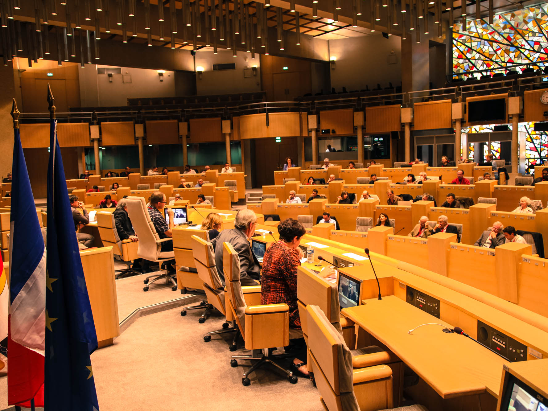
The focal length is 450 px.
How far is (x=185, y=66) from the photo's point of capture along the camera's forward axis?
21.6 m

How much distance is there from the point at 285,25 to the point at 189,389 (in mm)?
18016

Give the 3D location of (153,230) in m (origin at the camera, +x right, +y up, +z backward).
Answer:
(-1.66, -0.35, -6.13)

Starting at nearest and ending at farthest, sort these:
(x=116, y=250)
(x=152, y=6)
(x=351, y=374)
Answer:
(x=351, y=374) → (x=116, y=250) → (x=152, y=6)

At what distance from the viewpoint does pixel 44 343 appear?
2.35 meters

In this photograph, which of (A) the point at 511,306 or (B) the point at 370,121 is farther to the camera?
(B) the point at 370,121

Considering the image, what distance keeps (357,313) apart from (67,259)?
1965 mm

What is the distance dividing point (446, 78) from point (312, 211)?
13.4 metres

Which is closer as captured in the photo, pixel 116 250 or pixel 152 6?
pixel 116 250

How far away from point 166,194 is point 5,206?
4.30m

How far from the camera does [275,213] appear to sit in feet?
33.2

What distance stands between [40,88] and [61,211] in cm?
2057

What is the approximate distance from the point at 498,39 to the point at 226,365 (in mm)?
19787

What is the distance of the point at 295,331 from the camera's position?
372cm

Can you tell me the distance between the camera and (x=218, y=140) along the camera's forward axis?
62.7 ft

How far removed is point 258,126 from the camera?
713 inches

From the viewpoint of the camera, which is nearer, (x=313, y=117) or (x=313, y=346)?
(x=313, y=346)

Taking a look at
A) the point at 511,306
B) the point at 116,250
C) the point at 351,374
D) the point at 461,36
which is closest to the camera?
the point at 351,374

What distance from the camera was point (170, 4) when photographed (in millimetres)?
12093

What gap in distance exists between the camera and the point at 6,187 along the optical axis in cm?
1498

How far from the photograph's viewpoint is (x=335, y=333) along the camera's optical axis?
84.5 inches

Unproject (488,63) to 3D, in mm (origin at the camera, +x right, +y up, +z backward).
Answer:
(9196, 6096, -19185)

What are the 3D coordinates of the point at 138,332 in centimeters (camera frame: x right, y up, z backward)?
(-148, -138, -483)
